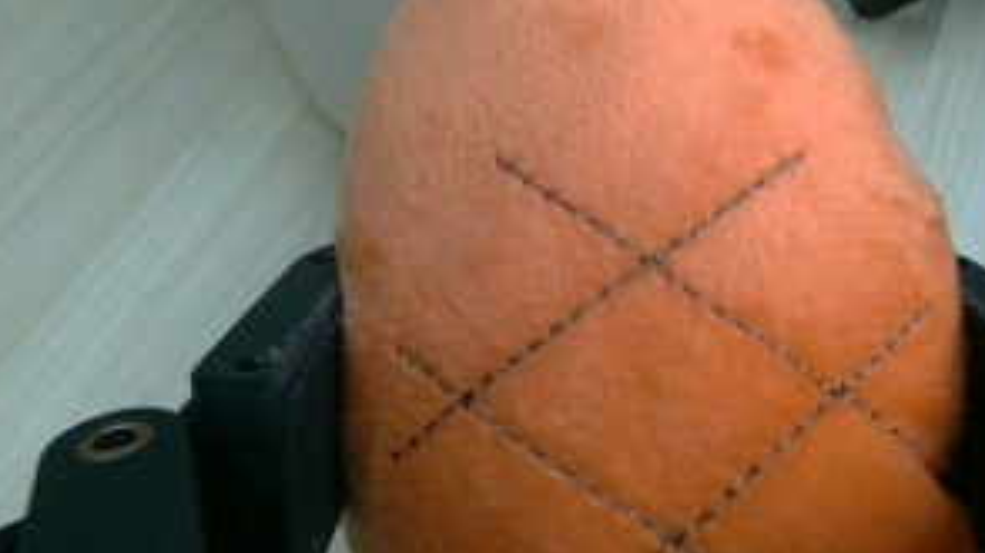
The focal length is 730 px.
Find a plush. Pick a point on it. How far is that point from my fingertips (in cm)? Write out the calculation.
Where the fingertips would meet: at (625, 286), depth ≈ 11.4 cm
Plush: at (654, 413), depth ≈ 6.3 cm
Forward = object depth − fingertip depth = 6.3 − 11.4 = -5.1 cm
Right of the fingertips ≈ -0.2 cm
Down from the fingertips ≈ 0.8 cm
Total distance = √(forward² + right² + down²) = √((-5.1)² + (-0.2)² + 0.8²) = 5.2 cm
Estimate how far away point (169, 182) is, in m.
0.253
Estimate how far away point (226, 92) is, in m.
0.270
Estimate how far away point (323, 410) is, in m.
0.071
